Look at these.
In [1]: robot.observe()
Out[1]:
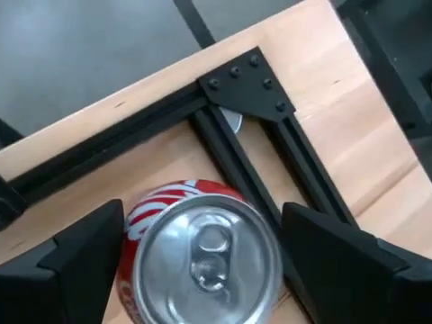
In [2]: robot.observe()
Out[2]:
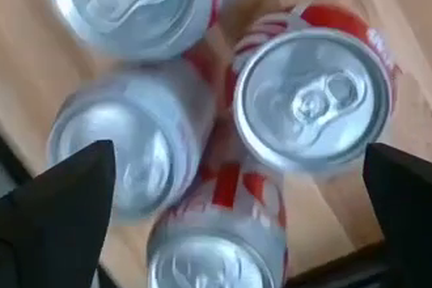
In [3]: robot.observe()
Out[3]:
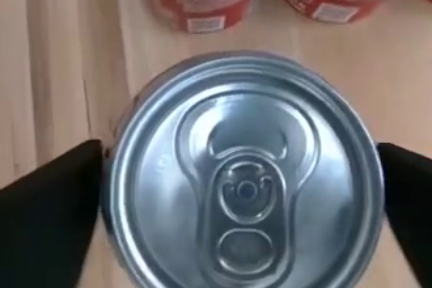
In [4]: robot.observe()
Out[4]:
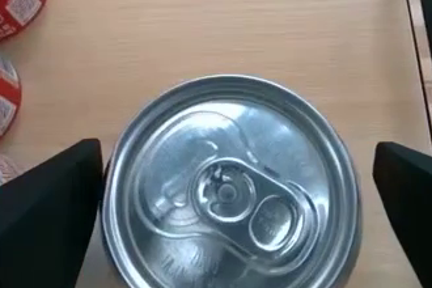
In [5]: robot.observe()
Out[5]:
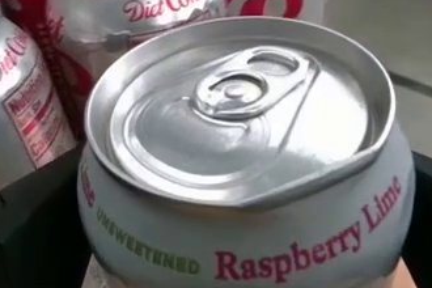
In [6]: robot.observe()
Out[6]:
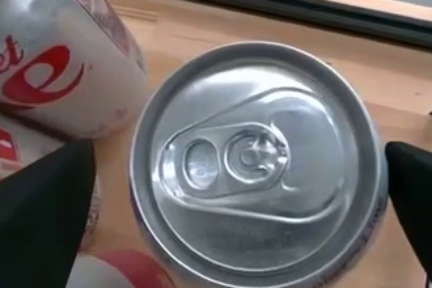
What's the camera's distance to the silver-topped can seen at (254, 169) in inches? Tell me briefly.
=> Estimated at 3.9 inches.
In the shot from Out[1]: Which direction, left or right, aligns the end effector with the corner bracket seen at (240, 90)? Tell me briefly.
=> Right.
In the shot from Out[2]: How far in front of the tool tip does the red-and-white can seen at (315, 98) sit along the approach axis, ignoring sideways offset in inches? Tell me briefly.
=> Close to 1.9 inches.
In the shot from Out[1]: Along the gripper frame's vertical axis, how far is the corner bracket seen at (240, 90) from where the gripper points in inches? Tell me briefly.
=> 1.1 inches up relative to the gripper axis.
